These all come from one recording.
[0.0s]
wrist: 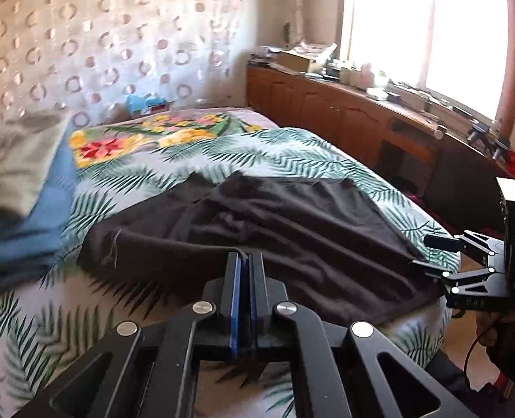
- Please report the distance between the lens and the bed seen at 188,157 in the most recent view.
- 41.3 cm or so.
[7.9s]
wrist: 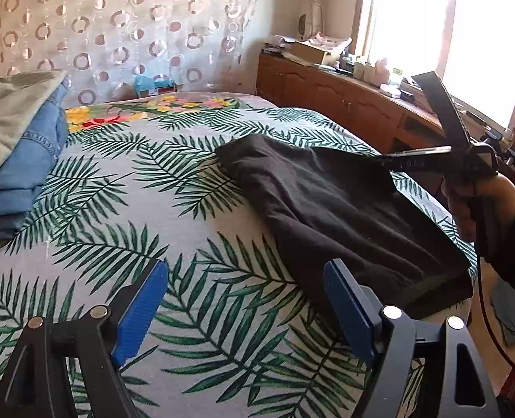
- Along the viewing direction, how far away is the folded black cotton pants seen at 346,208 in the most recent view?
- Depth: 23.8 cm.
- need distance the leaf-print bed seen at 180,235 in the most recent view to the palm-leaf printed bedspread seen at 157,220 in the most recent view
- ~2.9 cm
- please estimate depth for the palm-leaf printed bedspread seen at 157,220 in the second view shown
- The depth is 20.9 cm.
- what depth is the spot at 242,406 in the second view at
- Close to 10.9 cm.
